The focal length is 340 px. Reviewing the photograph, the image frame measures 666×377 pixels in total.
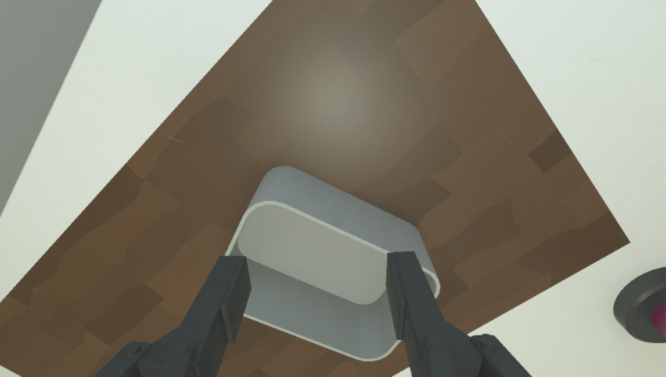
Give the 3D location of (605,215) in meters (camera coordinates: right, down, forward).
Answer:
(0.260, 0.026, 0.321)

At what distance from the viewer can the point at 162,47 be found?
0.870 ft

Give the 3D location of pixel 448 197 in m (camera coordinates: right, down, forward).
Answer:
(0.109, 0.009, 0.315)

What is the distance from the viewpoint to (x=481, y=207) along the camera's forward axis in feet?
1.048

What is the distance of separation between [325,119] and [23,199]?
301mm

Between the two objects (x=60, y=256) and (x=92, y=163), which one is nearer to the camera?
(x=92, y=163)

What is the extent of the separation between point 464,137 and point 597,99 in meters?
0.109

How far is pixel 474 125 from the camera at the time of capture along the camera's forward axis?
0.941ft

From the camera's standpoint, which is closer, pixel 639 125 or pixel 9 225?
pixel 639 125

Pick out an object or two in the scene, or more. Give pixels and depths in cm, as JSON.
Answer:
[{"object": "bin", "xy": [323, 263], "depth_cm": 34.5}]

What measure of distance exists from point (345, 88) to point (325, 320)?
21.6cm

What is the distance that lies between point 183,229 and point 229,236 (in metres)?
0.046

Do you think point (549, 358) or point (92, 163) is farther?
point (549, 358)

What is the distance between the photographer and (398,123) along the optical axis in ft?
0.943

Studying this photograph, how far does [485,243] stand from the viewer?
336mm

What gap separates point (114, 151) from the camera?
0.990 ft

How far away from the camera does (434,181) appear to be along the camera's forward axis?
12.17 inches

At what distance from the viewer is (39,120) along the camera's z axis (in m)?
0.737
